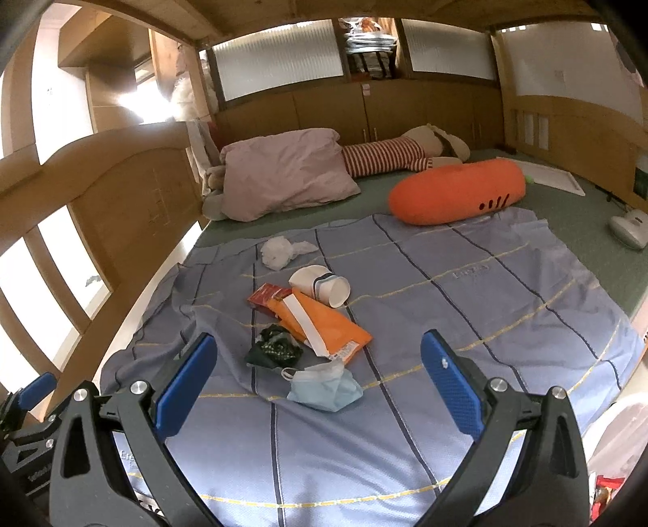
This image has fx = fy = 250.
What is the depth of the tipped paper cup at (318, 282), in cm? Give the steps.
Physical size ≈ 10.1 cm
Endpoints: (296, 271), (348, 297)
Apparent size = √((348 − 296)² + (297 − 271)²) = 58 px
Depth = focal length × physical size / apparent size = 250 × 10.1 / 58 = 43.5 cm
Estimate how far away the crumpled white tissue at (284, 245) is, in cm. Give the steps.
Physical size ≈ 5.9 cm
Endpoints: (279, 236), (292, 260)
Apparent size = √((292 − 279)² + (260 − 236)²) = 27 px
Depth = focal length × physical size / apparent size = 250 × 5.9 / 27 = 54.6 cm
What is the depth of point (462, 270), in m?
0.418
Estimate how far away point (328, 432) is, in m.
0.237
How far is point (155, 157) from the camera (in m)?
0.627
